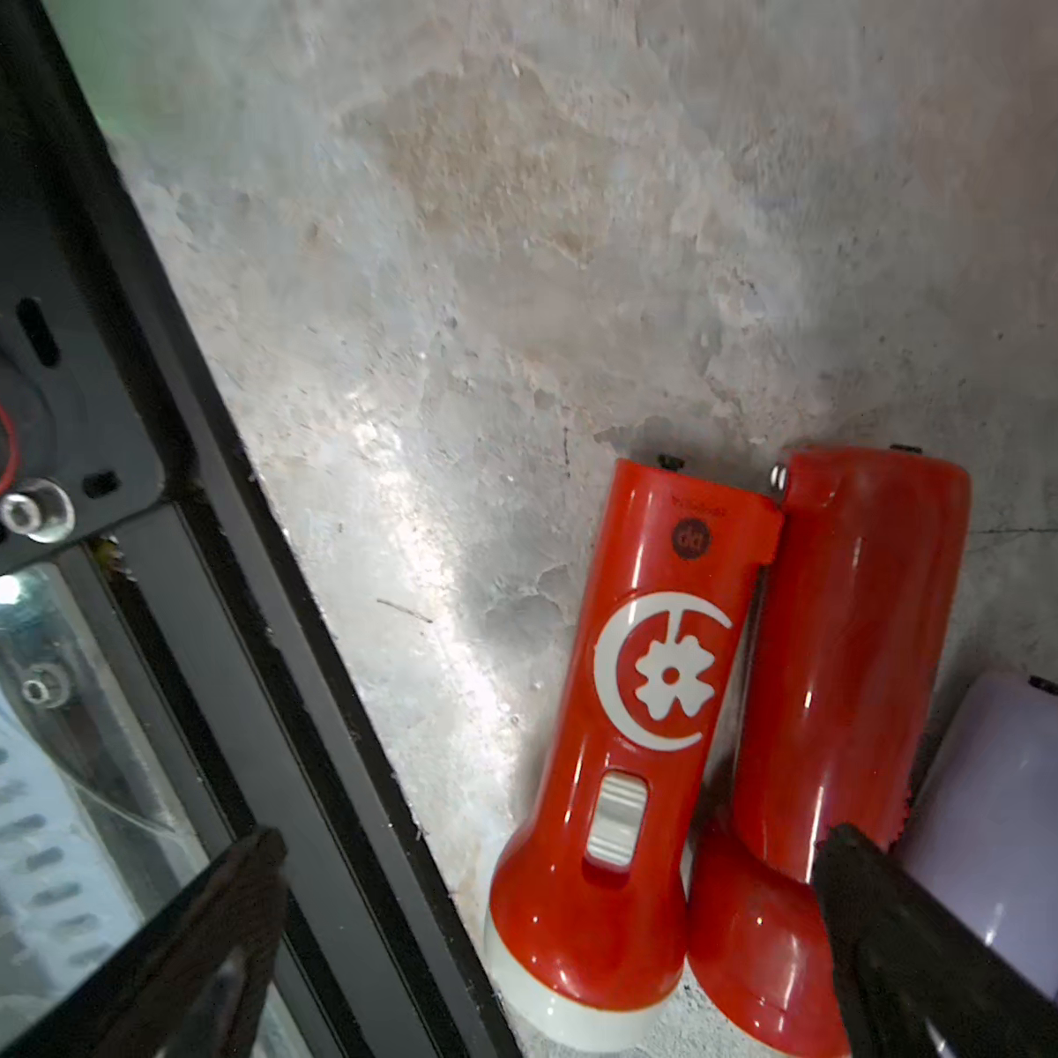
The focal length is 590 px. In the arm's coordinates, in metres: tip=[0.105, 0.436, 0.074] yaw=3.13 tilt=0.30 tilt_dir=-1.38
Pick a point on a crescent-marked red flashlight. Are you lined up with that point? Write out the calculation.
Crescent-marked red flashlight: pixel (636, 731)
Going straight down, the gripper lands at: (551, 723)
Error right in the image ≈ 0.019 m
Error up in the image ≈ 0.003 m
Image right, in the arm's axes = (cos(yaw), sin(yaw)) = (cos(3.13), sin(3.13)) = (-1.000, 0.012)
Image up, in the arm's axes = (-sin(yaw), cos(yaw)) = (-0.012, -1.000)
Move = error right × image right + error up × image up = 0.019 × (-1.000, 0.012) + 0.003 × (-0.012, -1.000) = (-0.019, -0.003) m
New position = tip + move = (0.105, 0.436) + (-0.019, -0.003) = (0.086, 0.433) m
Length of the move = √((-0.019)² + (-0.003)²) = 0.019 m
Lined up (within 0.02 m)? 0.019 < 0.02, so yes
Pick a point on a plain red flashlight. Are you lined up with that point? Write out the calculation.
Plain red flashlight: pixel (845, 659)
Going straight down, the gripper lands at: (551, 723)
Error right in the image ≈ 0.061 m
Error up in the image ≈ 0.021 m
Image right, in the arm's axes = (cos(yaw), sin(yaw)) = (cos(3.13), sin(3.13)) = (-1.000, 0.012)
Image up, in the arm's axes = (-sin(yaw), cos(yaw)) = (-0.012, -1.000)
Move = error right × image right + error up × image up = 0.061 × (-1.000, 0.012) + 0.021 × (-0.012, -1.000) = (-0.061, -0.020) m
New position = tip + move = (0.105, 0.436) + (-0.061, -0.020) = (0.044, 0.416) m
Length of the move = √((-0.061)² + (-0.020)²) = 0.064 m
Lined up (within 0.02 m)? 0.064 ≥ 0.02, so no
